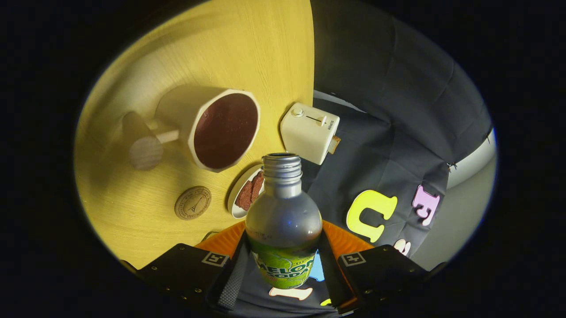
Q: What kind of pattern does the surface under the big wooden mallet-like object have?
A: Light wood grain
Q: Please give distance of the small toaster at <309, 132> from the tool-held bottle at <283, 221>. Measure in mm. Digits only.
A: 345
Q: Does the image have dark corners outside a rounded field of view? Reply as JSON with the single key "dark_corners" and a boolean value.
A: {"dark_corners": true}
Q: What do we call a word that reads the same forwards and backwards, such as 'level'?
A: A word that reads the same in both directions is called a palindrome.
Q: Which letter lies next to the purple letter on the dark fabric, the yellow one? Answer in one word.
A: U
